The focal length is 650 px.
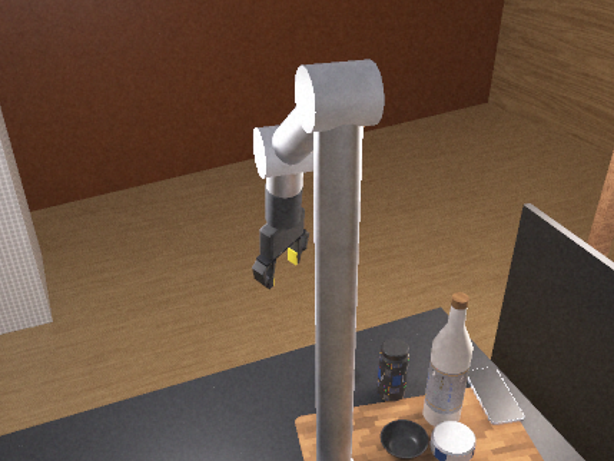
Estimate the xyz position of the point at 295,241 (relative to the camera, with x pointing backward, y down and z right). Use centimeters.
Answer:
(-109.7, 1.8, -1.9)

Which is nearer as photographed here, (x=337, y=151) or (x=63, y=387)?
(x=337, y=151)

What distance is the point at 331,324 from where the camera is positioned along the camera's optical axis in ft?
2.738

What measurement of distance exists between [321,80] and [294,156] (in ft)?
0.678

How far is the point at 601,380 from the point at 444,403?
0.436 metres

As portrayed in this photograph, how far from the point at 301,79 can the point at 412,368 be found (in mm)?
885

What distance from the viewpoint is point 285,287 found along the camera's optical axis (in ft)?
9.296

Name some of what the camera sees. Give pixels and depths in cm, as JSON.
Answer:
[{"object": "jar", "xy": [392, 370], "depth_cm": 127.5}, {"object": "phone", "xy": [494, 397], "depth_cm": 132.5}, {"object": "can", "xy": [452, 443], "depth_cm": 119.2}]

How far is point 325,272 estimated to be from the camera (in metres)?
0.799

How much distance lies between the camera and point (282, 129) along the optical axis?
841 mm

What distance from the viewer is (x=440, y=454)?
3.891ft

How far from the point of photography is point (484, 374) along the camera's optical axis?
1.382 metres

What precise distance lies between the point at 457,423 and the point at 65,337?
181.4cm

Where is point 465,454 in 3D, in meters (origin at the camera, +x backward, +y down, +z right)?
(-1.173, 0.416, 0.295)

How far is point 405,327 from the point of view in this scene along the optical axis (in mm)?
1533

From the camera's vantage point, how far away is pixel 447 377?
1194 mm
